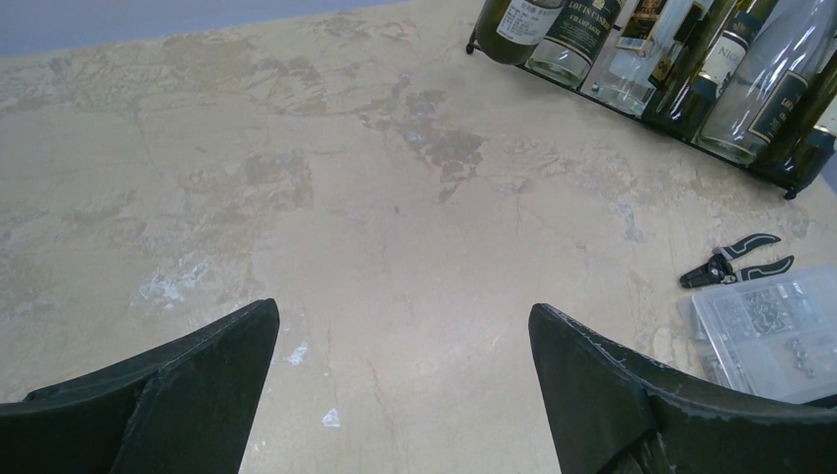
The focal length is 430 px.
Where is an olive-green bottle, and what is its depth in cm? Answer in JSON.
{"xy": [678, 108], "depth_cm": 56.1}
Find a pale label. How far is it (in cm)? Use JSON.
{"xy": [527, 20], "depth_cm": 43.3}
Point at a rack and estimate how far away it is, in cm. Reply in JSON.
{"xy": [789, 197], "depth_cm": 60.1}
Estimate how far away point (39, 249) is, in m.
0.424
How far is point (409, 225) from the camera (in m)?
0.497
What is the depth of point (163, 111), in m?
0.507
